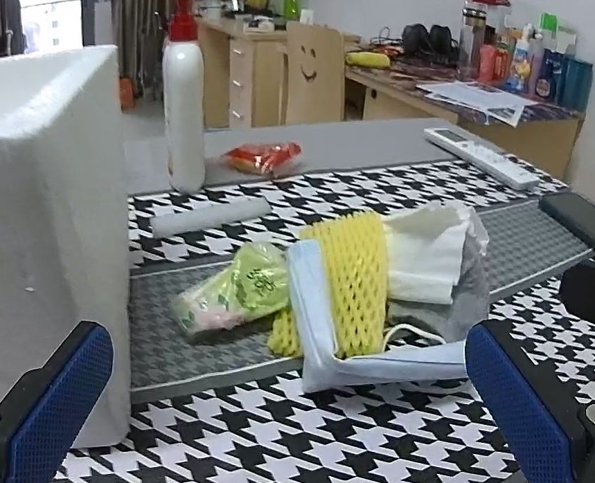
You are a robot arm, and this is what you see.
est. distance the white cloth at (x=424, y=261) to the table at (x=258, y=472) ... 0.167 m
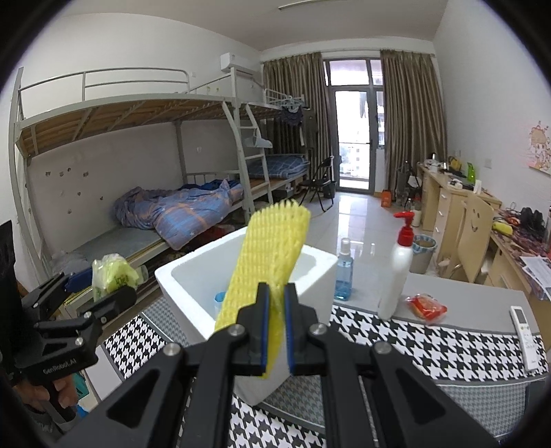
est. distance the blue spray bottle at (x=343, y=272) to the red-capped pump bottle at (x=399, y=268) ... 0.117 m
